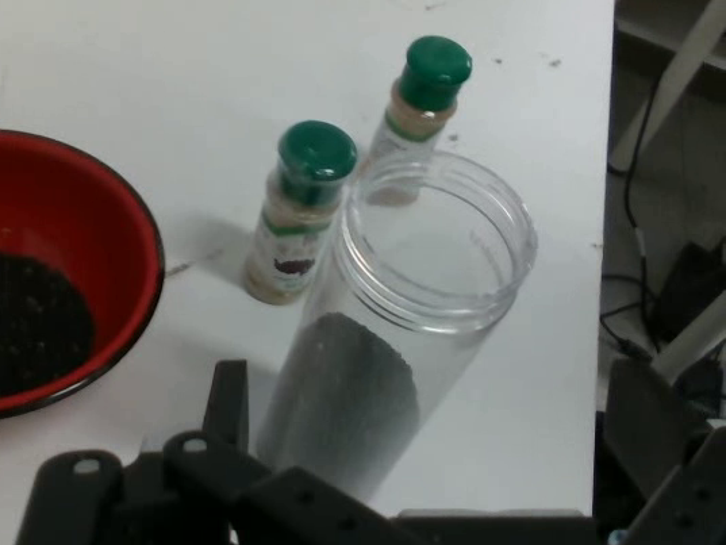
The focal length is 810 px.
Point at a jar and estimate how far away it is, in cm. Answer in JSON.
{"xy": [418, 277], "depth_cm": 24.4}
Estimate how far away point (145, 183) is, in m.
0.48
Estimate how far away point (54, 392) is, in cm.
32.5
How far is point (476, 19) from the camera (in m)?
0.64
